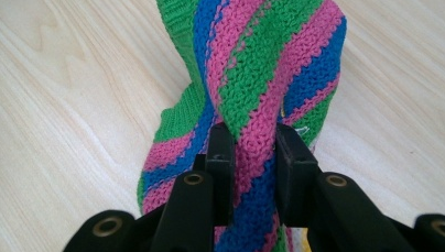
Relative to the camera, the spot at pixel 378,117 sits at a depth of 7 inches.
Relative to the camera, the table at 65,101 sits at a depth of 7 inches.
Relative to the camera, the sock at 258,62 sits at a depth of 3 inches.
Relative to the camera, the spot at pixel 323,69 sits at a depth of 4 inches.
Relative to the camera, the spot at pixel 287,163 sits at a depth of 3 inches.
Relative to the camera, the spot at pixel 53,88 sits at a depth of 7 inches.
